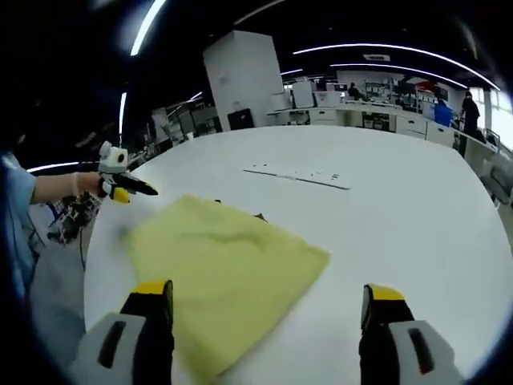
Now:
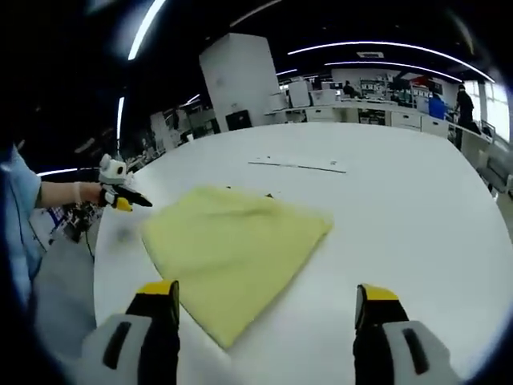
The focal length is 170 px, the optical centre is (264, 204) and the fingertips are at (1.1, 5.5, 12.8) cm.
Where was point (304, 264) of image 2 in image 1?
[299, 296]
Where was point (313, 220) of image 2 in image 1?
[307, 252]
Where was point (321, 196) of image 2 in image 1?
[318, 220]
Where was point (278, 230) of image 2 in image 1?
[270, 260]
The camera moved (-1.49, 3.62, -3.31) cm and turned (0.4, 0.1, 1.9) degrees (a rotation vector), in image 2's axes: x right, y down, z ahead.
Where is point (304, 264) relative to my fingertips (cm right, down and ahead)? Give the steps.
In image 1: (299, 296)
Lens distortion: too large to triangulate
Estimated depth: about 18.2 cm
Right of the camera: about 4.5 cm
Down from the camera: about 6.8 cm
From the fingertips = (right, down, depth) - fingertips = (4.5, 6.8, 18.2) - (1.1, 5.5, 12.8) = (3.4, 1.3, 5.4) cm
Is that point where the fingertips would close? no
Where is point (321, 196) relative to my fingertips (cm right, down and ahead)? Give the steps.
In image 1: (318, 220)
Lens distortion: small
With the camera's turn undone = (318, 220) rotated by (-0.4, -0.1, -1.9) degrees = (318, 219)
Disparity in y = 219 - 196 = 23 px
Pixels from centre = 219 - 204 = 15 px
Depth = (focal length * move down - pixels from centre * move ahead) / disparity = (170 * 3.62 - 15 * (-3.31)) / 23 = (615.4 - (-49.65)) / 23 = 665.05 / 23 = 28.9 cm
Right of the camera: about 9.9 cm
Down from the camera: about -1.4 cm
From the fingertips = (right, down, depth) - fingertips = (9.9, -1.4, 28.9) - (1.1, 5.5, 12.8) = (8.8, -6.9, 16.1) cm
Is that point where the fingertips would close? no
